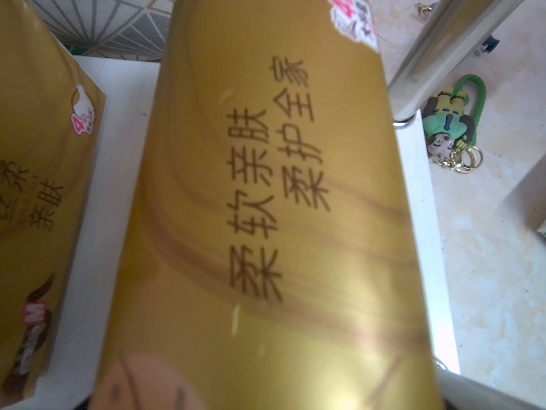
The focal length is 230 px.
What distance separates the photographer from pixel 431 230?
14.4cm

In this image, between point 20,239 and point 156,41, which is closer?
point 20,239

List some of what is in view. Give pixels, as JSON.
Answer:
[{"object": "gold tissue box", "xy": [270, 213]}]

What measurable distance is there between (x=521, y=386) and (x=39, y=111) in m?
0.35

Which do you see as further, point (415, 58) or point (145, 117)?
point (145, 117)

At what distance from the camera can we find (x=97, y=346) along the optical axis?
0.11 metres

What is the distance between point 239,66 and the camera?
60mm

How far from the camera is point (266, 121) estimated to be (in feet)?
0.19

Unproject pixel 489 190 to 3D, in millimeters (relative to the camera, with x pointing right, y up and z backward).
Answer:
(208, 14, -230)

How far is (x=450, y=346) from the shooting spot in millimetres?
125

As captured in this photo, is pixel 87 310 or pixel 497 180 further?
pixel 497 180

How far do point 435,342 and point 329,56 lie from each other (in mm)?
141

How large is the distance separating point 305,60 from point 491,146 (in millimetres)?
285

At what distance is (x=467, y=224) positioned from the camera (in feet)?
0.71

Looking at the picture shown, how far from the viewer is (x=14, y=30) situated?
9.2cm

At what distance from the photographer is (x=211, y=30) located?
0.06m

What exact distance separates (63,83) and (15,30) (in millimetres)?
25

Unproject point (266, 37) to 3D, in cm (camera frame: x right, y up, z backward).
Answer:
(-0.2, 4.3, -6.2)
